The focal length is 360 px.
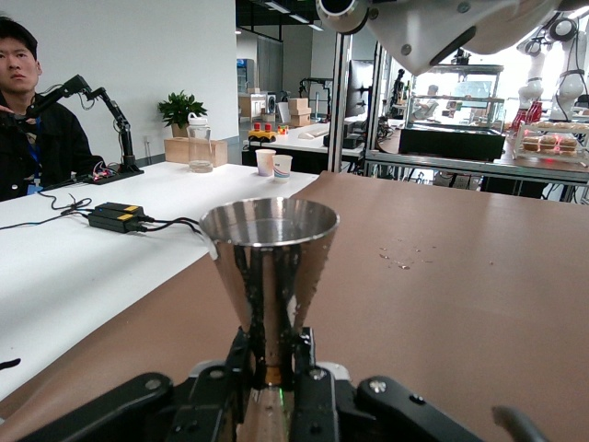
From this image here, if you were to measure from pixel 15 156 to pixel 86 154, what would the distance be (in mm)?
273

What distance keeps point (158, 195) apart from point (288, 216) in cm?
99.3

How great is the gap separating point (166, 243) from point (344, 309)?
415mm

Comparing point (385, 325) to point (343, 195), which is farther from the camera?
point (343, 195)

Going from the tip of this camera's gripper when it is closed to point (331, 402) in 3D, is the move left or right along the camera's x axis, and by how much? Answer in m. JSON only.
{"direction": "right", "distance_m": 0.020}

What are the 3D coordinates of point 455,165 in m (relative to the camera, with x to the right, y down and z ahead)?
(0.753, -0.285, 1.698)

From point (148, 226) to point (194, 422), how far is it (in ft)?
2.608

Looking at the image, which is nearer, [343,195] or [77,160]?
[343,195]

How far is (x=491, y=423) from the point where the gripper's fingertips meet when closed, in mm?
311

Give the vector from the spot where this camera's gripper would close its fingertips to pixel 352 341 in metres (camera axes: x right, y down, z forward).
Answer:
(0.083, 0.089, 0.300)

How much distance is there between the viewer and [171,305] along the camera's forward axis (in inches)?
20.48

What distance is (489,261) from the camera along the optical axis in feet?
2.282

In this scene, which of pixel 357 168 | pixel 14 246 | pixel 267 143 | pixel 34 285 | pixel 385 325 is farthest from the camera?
pixel 267 143

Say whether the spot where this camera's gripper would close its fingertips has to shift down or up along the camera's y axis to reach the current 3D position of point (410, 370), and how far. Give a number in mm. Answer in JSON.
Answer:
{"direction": "down", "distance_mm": 110}

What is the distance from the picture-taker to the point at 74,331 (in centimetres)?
46.8

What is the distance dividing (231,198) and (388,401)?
97.2 cm

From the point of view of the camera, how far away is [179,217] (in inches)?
32.92

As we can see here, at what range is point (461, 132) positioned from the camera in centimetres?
173.1

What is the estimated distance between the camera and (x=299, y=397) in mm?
105

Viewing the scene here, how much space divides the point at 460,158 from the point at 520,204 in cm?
74.5

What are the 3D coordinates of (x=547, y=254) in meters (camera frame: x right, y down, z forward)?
(0.517, 0.062, 0.732)

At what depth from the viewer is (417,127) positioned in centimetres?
187.0

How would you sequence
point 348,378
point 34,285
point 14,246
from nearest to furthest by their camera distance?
point 348,378
point 34,285
point 14,246

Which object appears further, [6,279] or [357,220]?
[357,220]

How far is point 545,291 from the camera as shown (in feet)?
1.959

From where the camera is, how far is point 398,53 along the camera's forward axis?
0.333 metres

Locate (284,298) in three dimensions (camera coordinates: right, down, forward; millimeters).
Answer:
(-4, 23, 113)
